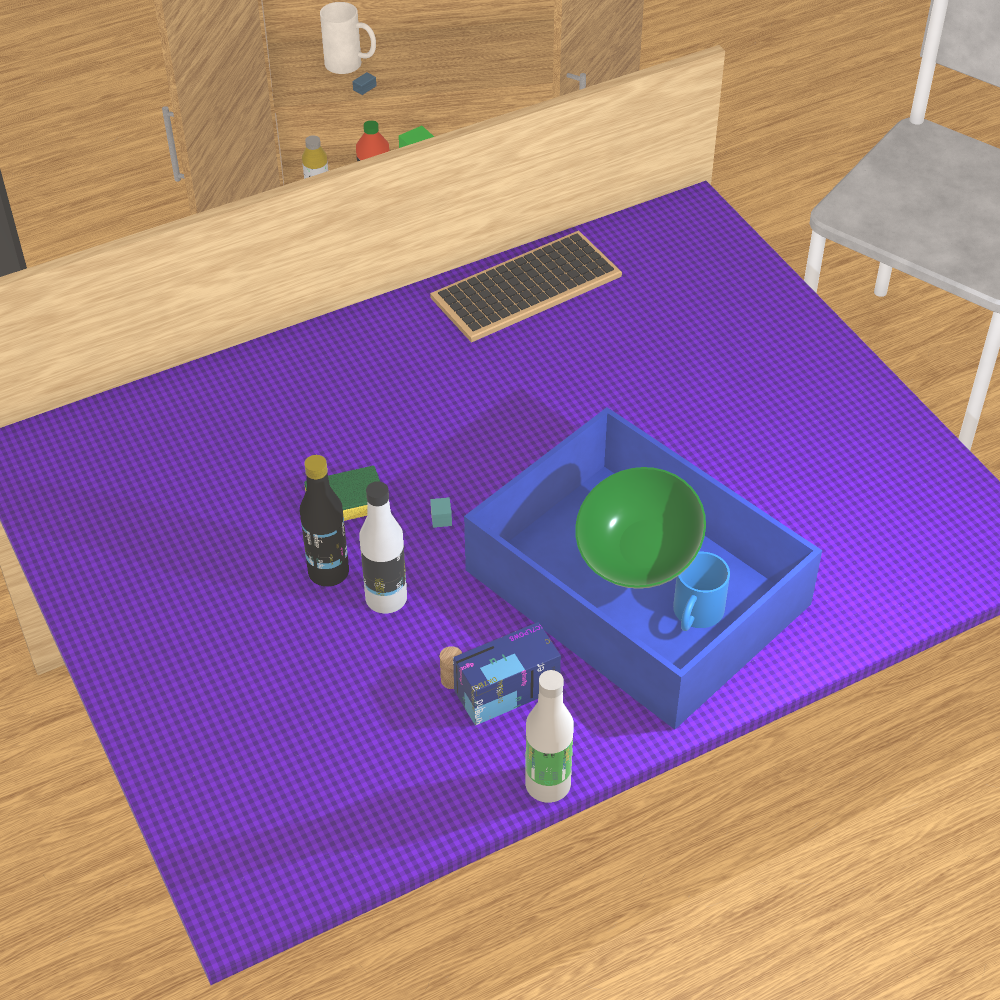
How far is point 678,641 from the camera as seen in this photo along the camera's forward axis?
2.47 meters

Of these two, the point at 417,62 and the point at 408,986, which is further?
the point at 417,62

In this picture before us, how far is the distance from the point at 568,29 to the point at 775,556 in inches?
41.60

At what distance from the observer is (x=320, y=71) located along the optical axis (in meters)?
3.43

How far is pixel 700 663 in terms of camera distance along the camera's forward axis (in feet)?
7.58

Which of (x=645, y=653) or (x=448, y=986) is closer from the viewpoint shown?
(x=645, y=653)

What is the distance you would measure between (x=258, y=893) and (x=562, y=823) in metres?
0.88

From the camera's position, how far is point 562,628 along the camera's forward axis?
2.44m

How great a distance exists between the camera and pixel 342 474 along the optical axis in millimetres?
2645

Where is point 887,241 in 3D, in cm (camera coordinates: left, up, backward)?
(-72.5, 48.3, -328.4)

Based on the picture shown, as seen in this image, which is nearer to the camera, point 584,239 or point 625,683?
point 625,683

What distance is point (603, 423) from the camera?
8.574ft

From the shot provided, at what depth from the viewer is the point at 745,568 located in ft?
8.39

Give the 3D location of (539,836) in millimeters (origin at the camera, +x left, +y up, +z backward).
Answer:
(-67, -569, -2968)

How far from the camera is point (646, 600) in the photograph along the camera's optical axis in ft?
8.26

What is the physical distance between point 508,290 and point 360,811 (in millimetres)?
1016

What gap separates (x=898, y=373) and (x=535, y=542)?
1406mm
